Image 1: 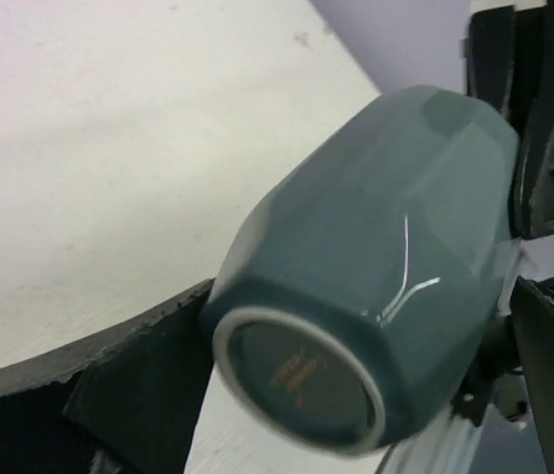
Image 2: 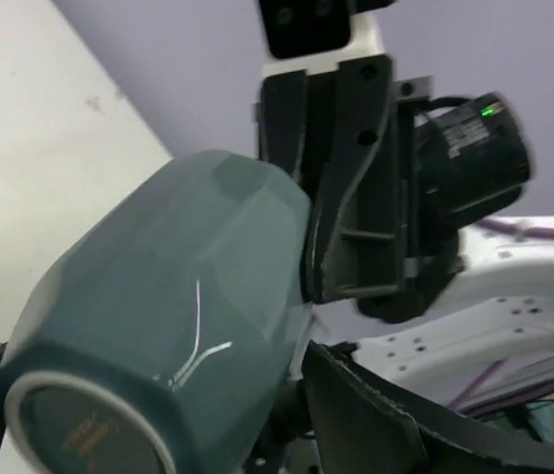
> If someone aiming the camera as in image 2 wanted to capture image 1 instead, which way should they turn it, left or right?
left
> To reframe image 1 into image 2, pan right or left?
right
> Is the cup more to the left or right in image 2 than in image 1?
left
